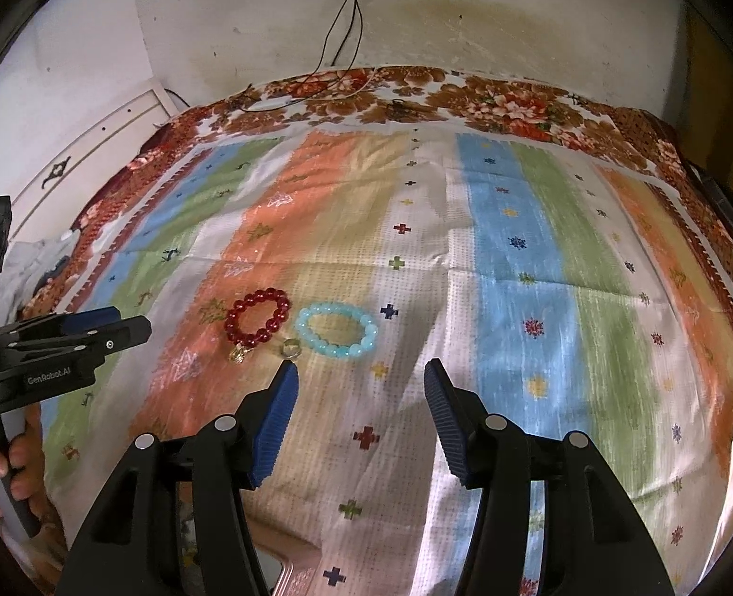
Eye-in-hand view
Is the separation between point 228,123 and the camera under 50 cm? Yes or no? No
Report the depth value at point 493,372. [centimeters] 22.4 cm
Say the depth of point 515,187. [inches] 15.1 in
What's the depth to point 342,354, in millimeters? 247 mm
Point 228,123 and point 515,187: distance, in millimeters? 832 mm
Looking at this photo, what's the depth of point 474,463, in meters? 0.067 m
